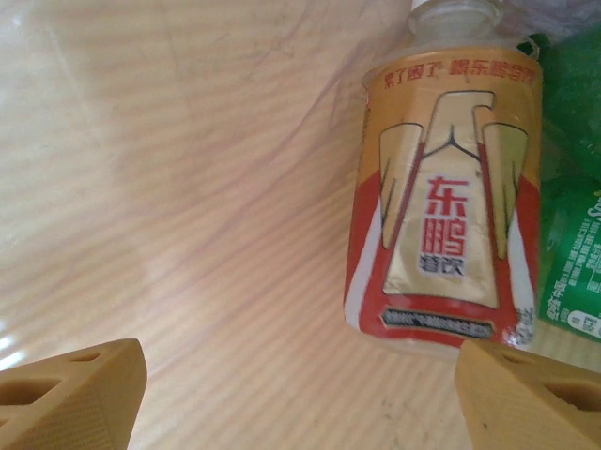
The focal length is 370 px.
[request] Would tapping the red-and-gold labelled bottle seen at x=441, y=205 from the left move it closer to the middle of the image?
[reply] No
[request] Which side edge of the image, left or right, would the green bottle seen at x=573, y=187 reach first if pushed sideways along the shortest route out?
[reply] Right
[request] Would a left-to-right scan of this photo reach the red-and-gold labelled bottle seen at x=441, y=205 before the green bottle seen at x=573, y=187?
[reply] Yes
